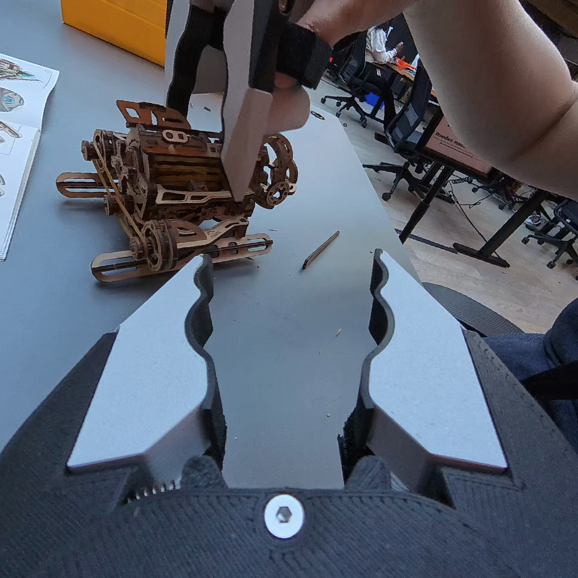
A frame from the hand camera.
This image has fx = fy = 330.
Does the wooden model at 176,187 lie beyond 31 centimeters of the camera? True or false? false
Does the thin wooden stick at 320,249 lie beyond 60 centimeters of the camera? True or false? false
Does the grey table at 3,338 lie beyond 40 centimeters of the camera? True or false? false
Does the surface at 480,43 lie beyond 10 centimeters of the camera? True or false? true
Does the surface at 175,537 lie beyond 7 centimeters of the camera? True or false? false
